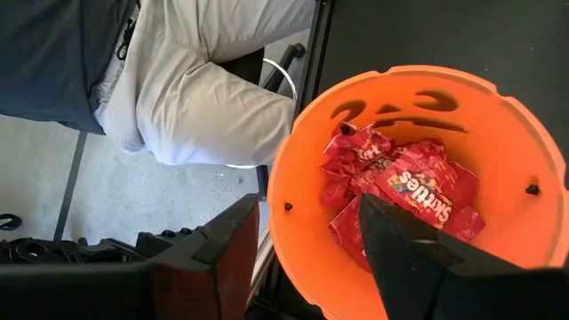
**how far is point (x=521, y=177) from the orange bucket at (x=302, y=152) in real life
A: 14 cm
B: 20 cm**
A

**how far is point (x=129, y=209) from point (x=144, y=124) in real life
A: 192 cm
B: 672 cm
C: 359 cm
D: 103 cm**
D

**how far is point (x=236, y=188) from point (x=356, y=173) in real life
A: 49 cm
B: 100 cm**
B

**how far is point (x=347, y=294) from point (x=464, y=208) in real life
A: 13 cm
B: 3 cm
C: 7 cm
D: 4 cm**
A

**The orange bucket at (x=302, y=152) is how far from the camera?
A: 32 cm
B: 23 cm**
B

